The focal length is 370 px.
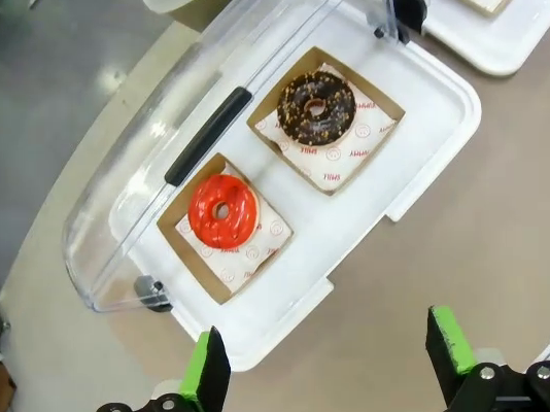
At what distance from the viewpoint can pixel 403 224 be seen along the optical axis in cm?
41.3

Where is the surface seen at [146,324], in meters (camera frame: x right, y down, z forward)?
(-0.190, 0.174, 0.511)

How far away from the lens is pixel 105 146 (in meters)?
1.636

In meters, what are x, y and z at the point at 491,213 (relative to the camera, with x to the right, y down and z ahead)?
(0.250, 0.008, 0.381)

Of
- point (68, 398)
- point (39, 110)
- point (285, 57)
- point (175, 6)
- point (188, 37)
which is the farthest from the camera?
point (39, 110)

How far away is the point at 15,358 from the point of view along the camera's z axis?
185.3 centimetres

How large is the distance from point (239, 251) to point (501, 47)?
1.392ft

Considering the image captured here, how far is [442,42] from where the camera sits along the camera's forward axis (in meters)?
0.408

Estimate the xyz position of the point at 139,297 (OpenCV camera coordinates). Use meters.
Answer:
(-0.174, 0.115, 0.447)

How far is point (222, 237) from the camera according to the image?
1.442 feet

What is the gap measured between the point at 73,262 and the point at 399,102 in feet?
1.318

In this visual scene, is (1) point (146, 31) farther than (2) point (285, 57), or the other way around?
(1) point (146, 31)

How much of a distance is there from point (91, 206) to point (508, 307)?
0.466 metres

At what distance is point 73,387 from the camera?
1.654 metres

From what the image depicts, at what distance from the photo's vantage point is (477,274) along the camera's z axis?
382mm

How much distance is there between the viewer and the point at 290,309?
0.426 meters

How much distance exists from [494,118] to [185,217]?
16.21 inches

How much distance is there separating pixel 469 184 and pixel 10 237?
2407 mm

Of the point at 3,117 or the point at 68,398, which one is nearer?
the point at 68,398

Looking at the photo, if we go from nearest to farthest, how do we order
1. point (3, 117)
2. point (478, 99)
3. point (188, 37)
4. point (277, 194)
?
point (478, 99) → point (277, 194) → point (188, 37) → point (3, 117)

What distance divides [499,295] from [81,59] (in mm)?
2164

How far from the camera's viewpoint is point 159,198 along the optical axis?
0.299 metres

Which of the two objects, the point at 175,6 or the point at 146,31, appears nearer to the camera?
the point at 175,6
